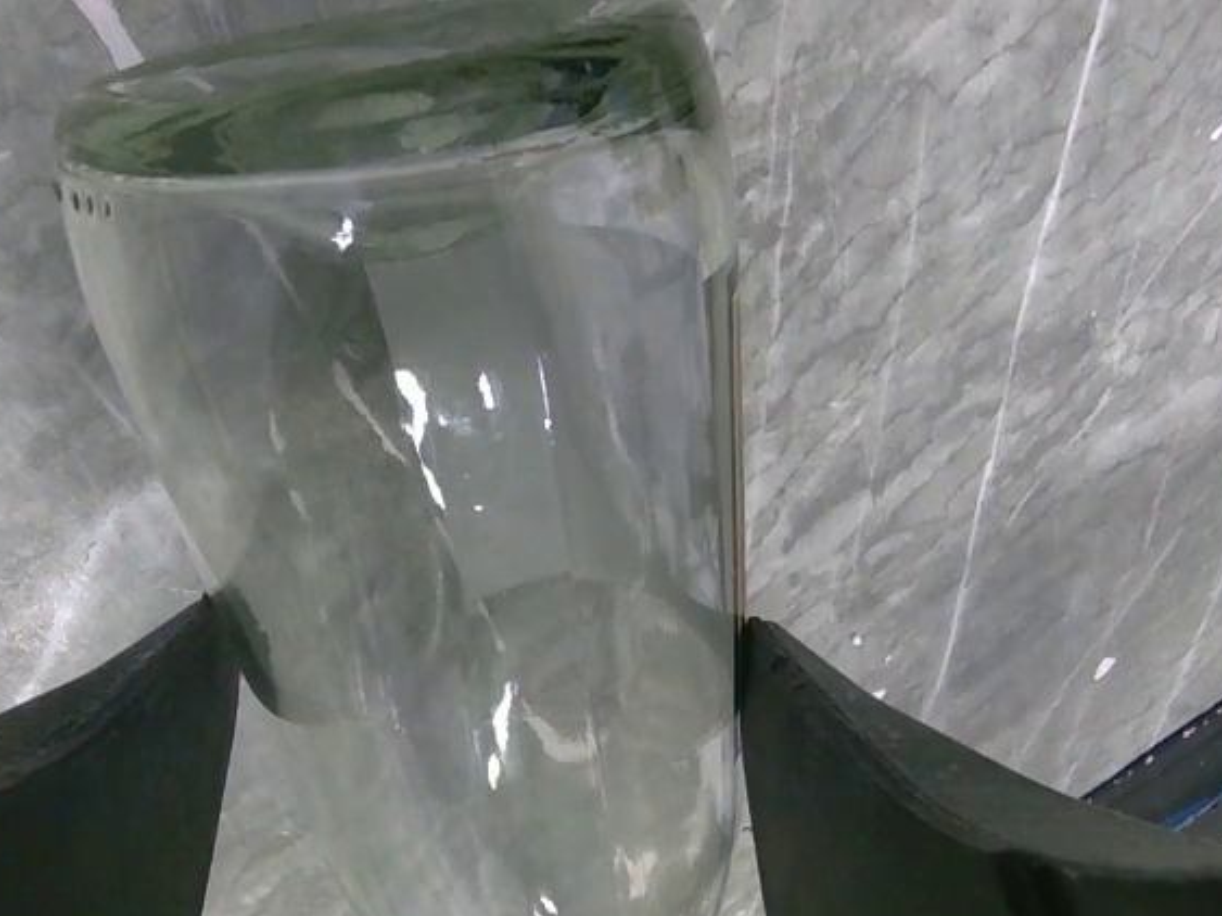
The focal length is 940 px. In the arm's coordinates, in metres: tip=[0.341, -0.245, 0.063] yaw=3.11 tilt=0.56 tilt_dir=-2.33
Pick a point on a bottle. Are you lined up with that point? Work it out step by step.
Bottle: at (467, 433)
Spot straight below the gripper: (499, 634)
Error right in the picture ≈ -0.007 m
Error up in the picture ≈ 0.039 m
Picture right, in the arm's axes = (cos(yaw), sin(yaw)) = (cos(3.11), sin(3.11)) = (-1.000, 0.032)
Picture up, in the arm's axes = (-sin(yaw), cos(yaw)) = (-0.032, -1.000)
Move = error right × picture right + error up × picture up = -0.007 × (-1.000, 0.032) + 0.039 × (-0.032, -1.000) = (0.006, -0.039) m
New position = tip + move = (0.341, -0.245) + (0.006, -0.039) = (0.347, -0.284) m
Length of the move = √(0.006² + (-0.039)²) = 0.039 m
Lined up (within 0.02 m)? 0.039 ≥ 0.02, so no
